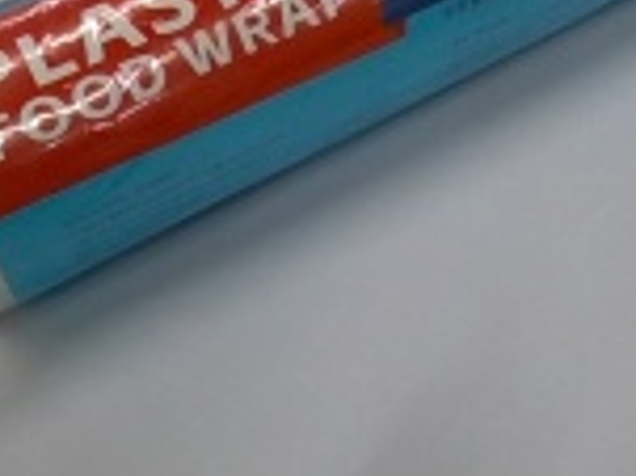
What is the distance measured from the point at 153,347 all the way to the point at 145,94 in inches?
2.07

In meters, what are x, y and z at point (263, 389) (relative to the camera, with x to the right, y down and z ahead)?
(-0.011, 0.030, 0.181)

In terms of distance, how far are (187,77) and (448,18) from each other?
2.37 inches

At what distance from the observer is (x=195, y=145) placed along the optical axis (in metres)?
0.187

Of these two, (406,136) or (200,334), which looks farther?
(406,136)

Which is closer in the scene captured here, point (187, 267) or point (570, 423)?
point (570, 423)

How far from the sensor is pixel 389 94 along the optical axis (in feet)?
0.678

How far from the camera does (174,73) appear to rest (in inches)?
7.11

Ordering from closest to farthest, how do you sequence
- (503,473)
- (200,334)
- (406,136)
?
(503,473), (200,334), (406,136)

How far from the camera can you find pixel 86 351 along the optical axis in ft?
0.625

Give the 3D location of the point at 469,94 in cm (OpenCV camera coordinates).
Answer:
(3.7, -3.6, 23.1)

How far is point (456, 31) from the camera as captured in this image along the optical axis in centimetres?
20.5

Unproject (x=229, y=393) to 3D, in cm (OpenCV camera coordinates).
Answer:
(-1.8, 3.1, 18.0)

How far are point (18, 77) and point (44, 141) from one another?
0.043ft

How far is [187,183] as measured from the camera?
191 millimetres

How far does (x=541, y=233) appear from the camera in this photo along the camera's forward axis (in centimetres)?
20.0

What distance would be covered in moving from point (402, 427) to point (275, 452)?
2.4 centimetres

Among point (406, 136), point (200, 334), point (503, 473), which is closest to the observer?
point (503, 473)

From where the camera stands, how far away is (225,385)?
18.2cm

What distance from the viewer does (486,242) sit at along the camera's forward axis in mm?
200

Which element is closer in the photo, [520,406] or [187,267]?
[520,406]

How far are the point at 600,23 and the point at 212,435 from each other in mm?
151

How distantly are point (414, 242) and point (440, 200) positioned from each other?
1.4 centimetres
